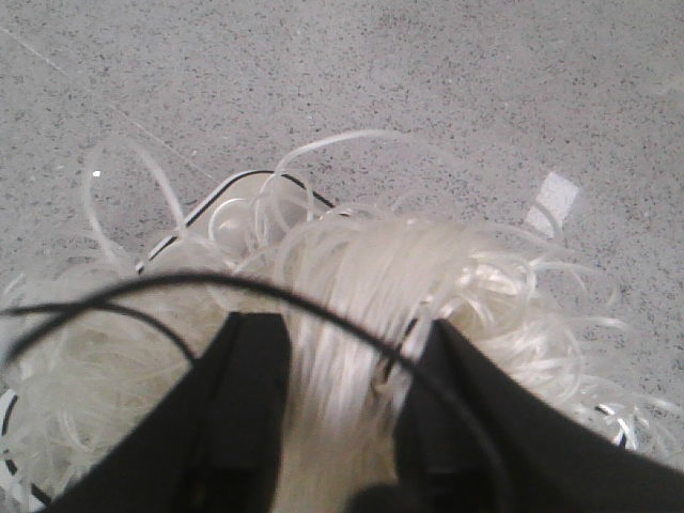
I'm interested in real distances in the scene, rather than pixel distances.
* **Distance (the point at (317, 322), the point at (273, 146)):** 17.8 cm
* **Distance (the point at (81, 94), the point at (218, 231)):** 11.8 cm
* **Distance (the point at (150, 324), the point at (58, 331)):** 3.2 cm
* **range to the point at (150, 324):** 16.1 cm
* **farthest of the point at (218, 231) and the point at (144, 480):** the point at (218, 231)
* **the point at (317, 322) depth from viewpoint:** 11.0 cm
* **the point at (81, 94) z distance from camera:** 26.5 cm
* **camera depth of the point at (58, 331):** 16.7 cm
